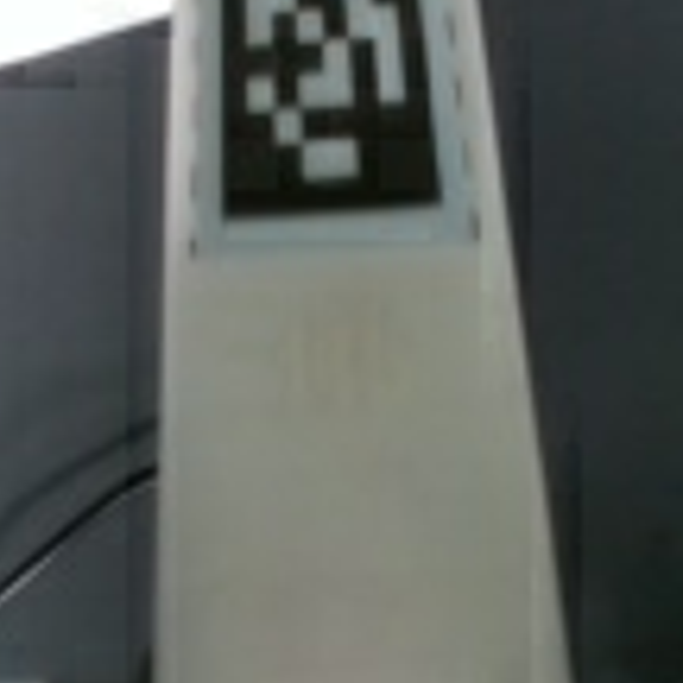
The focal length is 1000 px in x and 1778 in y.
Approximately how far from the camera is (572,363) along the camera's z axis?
33.2cm

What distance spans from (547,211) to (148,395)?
12.8cm

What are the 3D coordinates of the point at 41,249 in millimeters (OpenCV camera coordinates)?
(-87, -15, 285)

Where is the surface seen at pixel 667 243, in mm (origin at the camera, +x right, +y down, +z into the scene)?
(100, -17, 314)

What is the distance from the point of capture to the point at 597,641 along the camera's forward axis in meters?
0.41

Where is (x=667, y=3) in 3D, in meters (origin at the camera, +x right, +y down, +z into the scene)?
(0.088, -0.052, 0.273)

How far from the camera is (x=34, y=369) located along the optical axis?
306 mm

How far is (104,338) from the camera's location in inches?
11.95

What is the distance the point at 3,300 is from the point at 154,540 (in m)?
0.08

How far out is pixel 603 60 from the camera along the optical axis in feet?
0.91

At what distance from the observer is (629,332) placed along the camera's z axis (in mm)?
329

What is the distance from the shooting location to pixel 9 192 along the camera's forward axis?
274 millimetres

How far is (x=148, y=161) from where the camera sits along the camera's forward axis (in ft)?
0.91

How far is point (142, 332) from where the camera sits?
0.30 m
